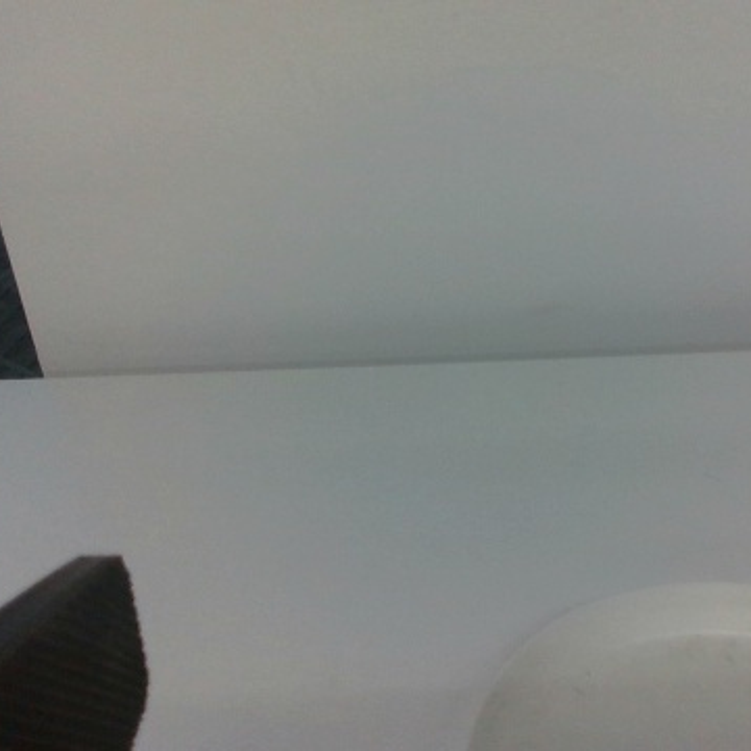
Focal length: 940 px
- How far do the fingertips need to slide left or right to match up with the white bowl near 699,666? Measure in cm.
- 8 cm right
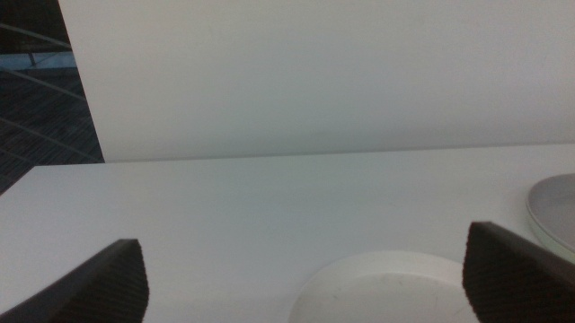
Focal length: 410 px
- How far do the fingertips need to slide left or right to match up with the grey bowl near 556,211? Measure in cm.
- 29 cm right
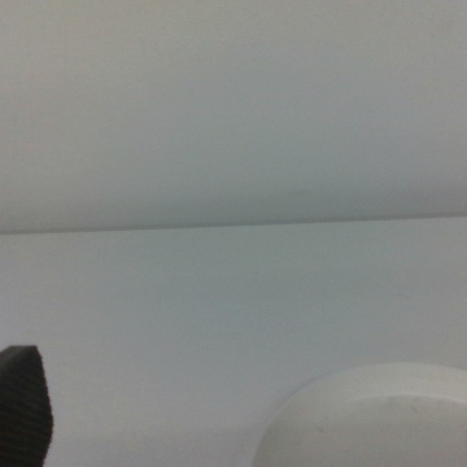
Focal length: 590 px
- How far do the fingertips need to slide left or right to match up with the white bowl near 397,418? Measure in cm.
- 8 cm right
